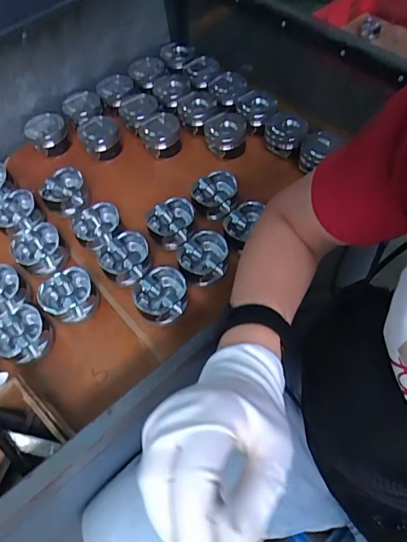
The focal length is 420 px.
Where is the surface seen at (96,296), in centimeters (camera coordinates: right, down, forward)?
(-17.6, 4.2, 69.0)

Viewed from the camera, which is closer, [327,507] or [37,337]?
[327,507]

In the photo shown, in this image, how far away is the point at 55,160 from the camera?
874mm

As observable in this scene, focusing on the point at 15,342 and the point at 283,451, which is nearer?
the point at 283,451

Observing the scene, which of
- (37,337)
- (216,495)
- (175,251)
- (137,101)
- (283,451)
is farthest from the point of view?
(137,101)

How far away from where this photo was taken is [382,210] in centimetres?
29.9

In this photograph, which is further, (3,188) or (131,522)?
(3,188)

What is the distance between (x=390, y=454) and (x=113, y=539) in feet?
1.290

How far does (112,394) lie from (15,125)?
0.601m

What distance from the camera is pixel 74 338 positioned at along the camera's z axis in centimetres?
69.4

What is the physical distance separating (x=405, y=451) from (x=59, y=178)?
0.728 meters

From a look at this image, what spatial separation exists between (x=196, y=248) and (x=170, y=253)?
70 millimetres

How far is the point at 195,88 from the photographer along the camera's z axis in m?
0.903

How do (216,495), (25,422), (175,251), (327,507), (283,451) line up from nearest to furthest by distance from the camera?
1. (216,495)
2. (283,451)
3. (327,507)
4. (25,422)
5. (175,251)

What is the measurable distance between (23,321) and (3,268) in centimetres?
10.3

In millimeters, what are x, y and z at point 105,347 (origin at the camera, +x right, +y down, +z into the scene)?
(-156, 123, 671)

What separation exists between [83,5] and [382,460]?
0.762 metres

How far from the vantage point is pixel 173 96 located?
91.2cm

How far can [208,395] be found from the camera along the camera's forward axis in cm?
25.5

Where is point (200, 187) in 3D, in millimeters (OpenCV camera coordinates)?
(-6, -153, 770)

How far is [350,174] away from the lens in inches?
12.23

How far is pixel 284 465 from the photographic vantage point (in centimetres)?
25.1

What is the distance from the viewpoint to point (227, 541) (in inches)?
8.48
